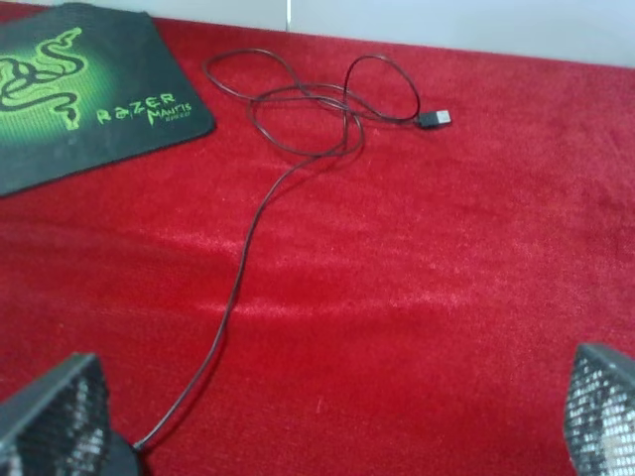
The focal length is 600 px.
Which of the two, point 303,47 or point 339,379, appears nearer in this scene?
point 339,379

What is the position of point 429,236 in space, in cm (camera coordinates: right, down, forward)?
(8.8, -0.2, 48.6)

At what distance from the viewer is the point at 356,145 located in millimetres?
550

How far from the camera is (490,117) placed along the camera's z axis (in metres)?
0.583

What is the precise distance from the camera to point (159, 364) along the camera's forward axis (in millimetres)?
408

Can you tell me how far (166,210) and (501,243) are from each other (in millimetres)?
271

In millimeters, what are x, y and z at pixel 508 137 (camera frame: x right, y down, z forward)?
(176, -94, 566)

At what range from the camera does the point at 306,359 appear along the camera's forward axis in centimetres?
41.5

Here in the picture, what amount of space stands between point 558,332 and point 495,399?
2.95 inches

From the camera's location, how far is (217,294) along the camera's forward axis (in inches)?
17.46

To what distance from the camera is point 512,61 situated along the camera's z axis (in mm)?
642

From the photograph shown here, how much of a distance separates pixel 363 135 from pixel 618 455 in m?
0.466

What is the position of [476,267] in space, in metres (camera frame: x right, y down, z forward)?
(0.122, 0.022, 0.469)

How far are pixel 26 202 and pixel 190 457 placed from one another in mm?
252

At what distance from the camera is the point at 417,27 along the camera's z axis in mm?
644

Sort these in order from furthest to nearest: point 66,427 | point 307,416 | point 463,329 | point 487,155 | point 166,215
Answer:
point 487,155 > point 166,215 > point 463,329 > point 307,416 > point 66,427

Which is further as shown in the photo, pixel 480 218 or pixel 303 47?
pixel 303 47

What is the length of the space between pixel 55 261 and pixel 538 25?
0.517m

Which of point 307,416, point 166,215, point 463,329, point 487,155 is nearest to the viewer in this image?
point 307,416

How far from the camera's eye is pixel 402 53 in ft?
2.108

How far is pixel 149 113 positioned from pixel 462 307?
0.330 metres

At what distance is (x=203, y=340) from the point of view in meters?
0.420

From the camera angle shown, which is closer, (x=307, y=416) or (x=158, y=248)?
(x=307, y=416)
